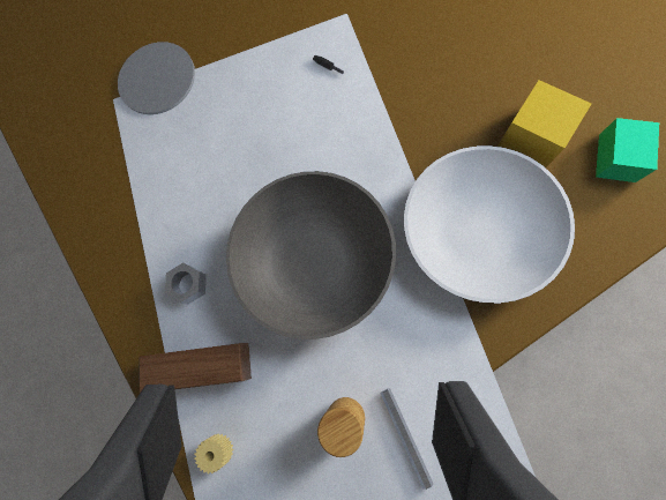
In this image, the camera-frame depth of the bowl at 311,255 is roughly 38.7 cm.
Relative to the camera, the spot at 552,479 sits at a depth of 112.8 cm.
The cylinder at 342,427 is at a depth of 29.6 cm.
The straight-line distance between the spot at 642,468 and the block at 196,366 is 127.5 cm.
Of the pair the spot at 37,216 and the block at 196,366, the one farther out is the spot at 37,216.
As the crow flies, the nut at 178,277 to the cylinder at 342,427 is 20.5 cm.
